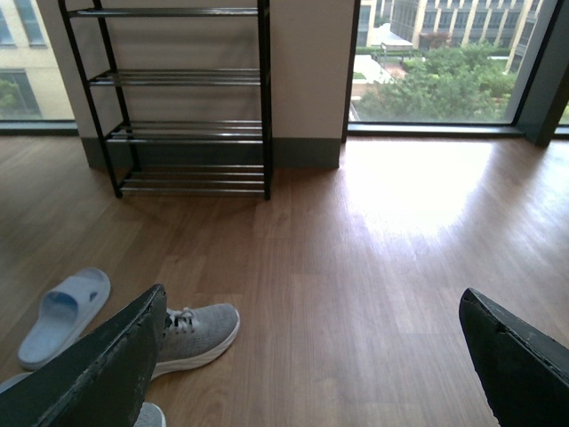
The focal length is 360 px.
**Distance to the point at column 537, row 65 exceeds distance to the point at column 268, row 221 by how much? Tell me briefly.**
That's about 1.4 ft.

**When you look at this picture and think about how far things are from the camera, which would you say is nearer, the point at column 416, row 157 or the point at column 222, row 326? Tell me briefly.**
The point at column 222, row 326, by the look of it.

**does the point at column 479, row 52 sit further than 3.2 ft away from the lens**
Yep.

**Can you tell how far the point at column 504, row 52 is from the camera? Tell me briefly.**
The point at column 504, row 52 sits about 4.6 ft away.

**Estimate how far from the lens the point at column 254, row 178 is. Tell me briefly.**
About 3.9 ft from the camera.

